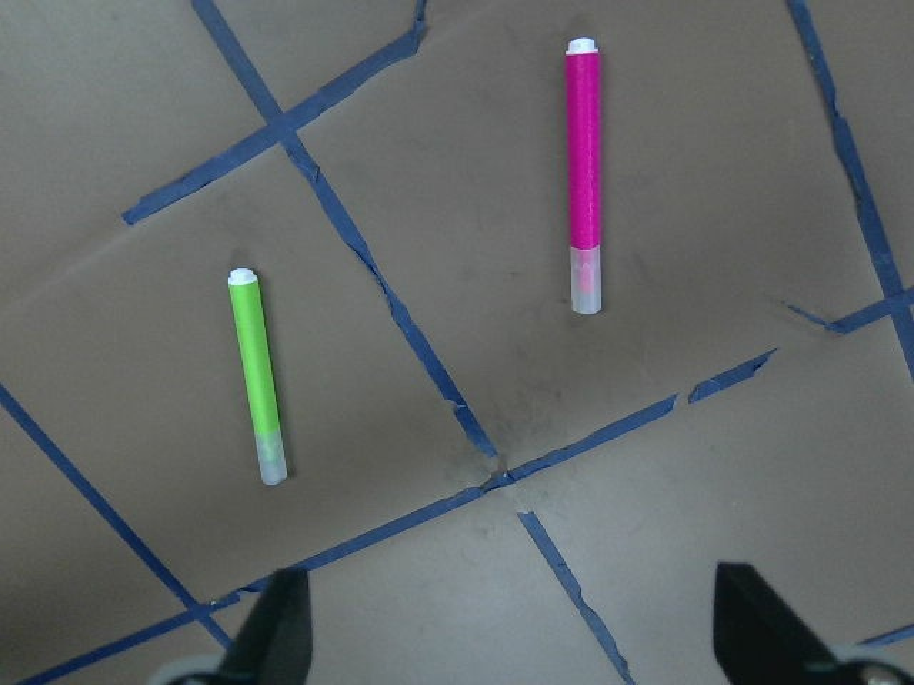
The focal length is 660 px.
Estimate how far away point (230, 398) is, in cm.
39.1
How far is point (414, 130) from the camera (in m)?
0.329
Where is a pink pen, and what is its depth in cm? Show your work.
Location: (581, 57)
Opposite edges: (582, 37), (588, 313)
Span in the image = sqrt((588 - 582)^2 + (313 - 37)^2) = 276 px
Actual span: about 13.4 cm
Depth = focal length * actual span / span in the image = 660 * 13.4 / 276 = 32.0 cm
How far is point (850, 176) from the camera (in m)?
0.329
